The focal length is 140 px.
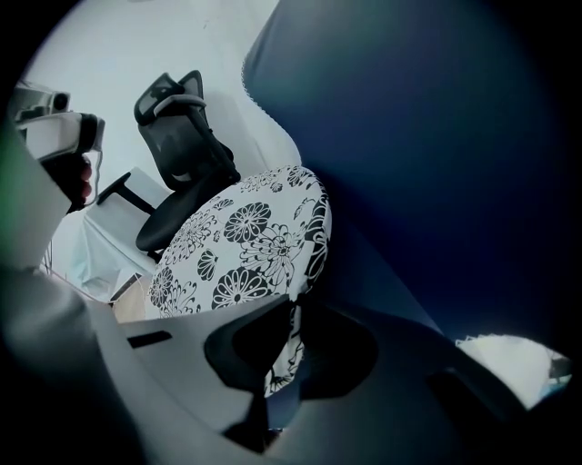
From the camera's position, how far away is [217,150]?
1.537ft

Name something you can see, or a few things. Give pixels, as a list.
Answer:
- backrest [437, 163]

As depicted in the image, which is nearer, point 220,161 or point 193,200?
point 193,200

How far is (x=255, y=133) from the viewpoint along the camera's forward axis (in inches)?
20.67

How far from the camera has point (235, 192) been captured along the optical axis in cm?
29.8

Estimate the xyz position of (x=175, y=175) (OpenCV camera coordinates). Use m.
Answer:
(-0.731, -0.331, 0.658)

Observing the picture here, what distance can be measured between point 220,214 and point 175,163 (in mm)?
741

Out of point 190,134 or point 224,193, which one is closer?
point 224,193

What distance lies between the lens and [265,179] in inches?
10.53

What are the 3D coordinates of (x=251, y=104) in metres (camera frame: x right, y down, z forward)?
(-0.166, -0.495, 0.420)

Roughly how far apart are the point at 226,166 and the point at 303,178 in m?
0.510

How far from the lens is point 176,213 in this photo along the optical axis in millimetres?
388

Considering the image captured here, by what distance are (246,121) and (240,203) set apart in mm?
553

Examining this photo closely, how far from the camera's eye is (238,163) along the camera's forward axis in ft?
3.304

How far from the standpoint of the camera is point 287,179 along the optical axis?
0.715ft

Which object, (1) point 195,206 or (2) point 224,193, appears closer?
(2) point 224,193

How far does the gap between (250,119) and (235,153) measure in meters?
0.551

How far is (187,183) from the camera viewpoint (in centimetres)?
70.2
